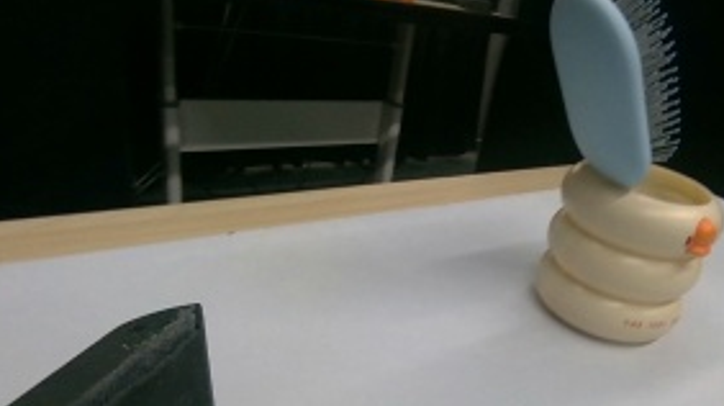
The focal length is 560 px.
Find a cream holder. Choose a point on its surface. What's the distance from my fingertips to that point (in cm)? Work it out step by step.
Where the fingertips would meet: pixel (484, 319), depth ≈ 11.2 cm
Cream holder: pixel (632, 235), depth ≈ 32.3 cm
Forward = object depth - fingertip depth = 32.3 - 11.2 = 21.1 cm
Right of the fingertips ≈ 10.6 cm
Down from the fingertips ≈ -3.7 cm
Distance = √(forward² + right² + down²) = √(21.1² + 10.6² + (-3.7)²) = 23.9 cm
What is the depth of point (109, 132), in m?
1.252
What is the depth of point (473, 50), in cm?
238.1
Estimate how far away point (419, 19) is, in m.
1.233
